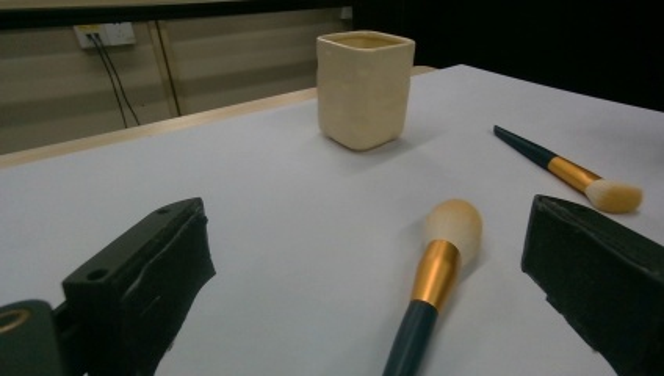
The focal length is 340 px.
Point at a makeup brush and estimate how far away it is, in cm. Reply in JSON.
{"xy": [614, 196], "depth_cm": 28.0}
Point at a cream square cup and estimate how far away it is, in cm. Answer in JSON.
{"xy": [365, 58], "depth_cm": 30.9}
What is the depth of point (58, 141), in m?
1.205
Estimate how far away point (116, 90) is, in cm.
124.8
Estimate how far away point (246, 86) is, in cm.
158.9
